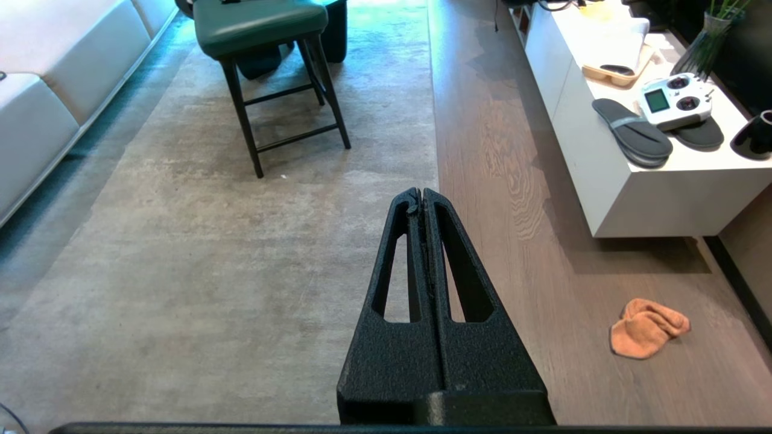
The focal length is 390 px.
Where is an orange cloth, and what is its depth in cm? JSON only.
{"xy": [649, 324], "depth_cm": 112.0}
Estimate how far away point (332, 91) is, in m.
1.541
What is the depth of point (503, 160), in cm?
162.1
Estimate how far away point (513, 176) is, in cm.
156.0
